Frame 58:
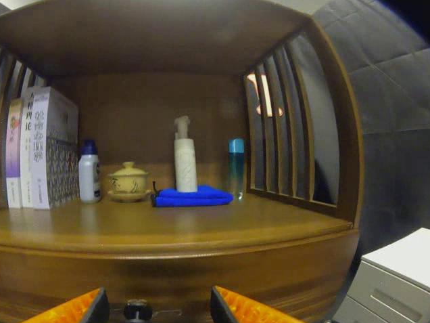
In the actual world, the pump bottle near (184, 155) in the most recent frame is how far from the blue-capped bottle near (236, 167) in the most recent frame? Roughly 0.116 m.
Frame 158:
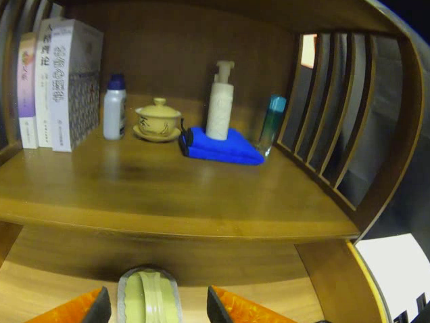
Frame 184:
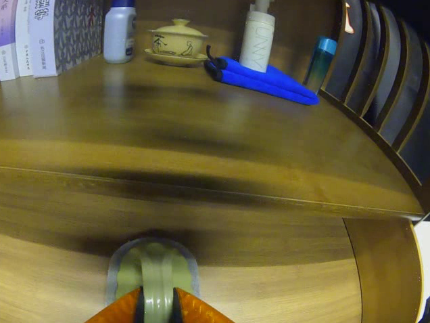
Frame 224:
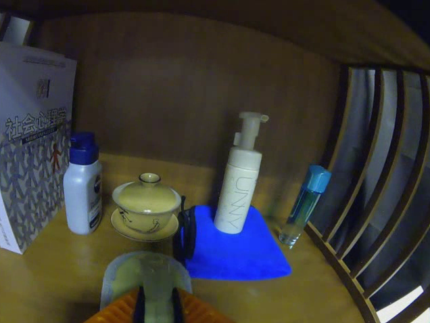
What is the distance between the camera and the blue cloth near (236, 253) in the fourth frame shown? Approximately 0.240 m.
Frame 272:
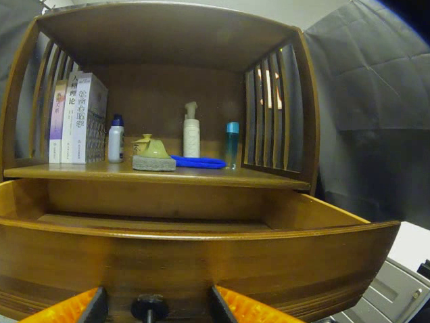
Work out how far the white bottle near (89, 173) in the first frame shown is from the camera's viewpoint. Somewhere near 0.358 m.
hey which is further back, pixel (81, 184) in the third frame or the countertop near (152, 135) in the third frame the countertop near (152, 135) in the third frame
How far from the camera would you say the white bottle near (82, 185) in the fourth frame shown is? The depth is 0.199 m.
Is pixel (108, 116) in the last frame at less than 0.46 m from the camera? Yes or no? No
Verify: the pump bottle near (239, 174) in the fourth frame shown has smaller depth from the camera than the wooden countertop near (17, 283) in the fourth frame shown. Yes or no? No
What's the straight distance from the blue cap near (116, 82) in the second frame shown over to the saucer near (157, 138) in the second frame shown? The distance is about 0.133 m.
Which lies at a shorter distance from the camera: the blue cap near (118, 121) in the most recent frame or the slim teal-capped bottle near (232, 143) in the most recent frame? The blue cap, by the look of it.
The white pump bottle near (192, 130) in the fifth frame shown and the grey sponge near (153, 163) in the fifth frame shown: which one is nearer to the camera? The closer one is the grey sponge.
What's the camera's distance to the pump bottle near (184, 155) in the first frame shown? Depth: 0.453 m.
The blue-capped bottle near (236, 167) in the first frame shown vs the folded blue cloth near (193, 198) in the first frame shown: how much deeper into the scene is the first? Looks like 0.110 m.
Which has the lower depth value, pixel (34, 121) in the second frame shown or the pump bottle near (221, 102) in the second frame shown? pixel (34, 121) in the second frame shown
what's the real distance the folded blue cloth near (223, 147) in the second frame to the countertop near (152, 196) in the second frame Somewhere around 0.181 m.
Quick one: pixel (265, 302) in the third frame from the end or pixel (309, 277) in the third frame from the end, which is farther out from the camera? My answer is pixel (309, 277) in the third frame from the end.
